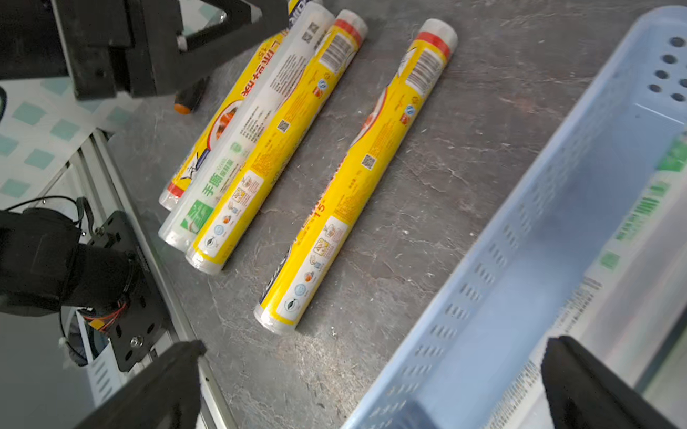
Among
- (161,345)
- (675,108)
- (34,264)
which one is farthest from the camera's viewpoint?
(161,345)

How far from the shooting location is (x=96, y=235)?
20.06 inches

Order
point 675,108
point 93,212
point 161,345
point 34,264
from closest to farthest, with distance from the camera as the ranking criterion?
point 675,108
point 34,264
point 161,345
point 93,212

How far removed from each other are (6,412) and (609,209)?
0.701m

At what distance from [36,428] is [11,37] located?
491 millimetres

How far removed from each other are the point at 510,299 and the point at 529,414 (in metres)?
0.076

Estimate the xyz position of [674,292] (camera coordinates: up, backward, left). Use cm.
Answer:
(-4.1, -19.2, -18.7)

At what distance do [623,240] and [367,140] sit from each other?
202 millimetres

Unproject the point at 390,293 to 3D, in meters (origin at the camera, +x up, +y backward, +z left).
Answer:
(-0.062, -0.313, -0.042)

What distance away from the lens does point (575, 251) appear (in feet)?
0.832

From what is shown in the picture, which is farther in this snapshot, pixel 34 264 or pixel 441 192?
pixel 34 264

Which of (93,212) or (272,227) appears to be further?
(93,212)

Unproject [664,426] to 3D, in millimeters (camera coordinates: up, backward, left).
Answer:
(-36, -65, -59)

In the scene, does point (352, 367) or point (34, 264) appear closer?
point (352, 367)

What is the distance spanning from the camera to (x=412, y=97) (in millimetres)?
318

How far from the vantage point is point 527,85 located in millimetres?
302

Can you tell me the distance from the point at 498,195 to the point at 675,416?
16.1 cm

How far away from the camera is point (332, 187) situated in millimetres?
323

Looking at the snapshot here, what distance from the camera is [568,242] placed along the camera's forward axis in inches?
10.12

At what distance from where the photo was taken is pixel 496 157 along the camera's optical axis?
11.79 inches

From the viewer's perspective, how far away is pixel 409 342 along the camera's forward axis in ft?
0.703

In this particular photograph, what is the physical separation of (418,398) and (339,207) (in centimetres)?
15.2

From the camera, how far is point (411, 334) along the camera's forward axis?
215 millimetres
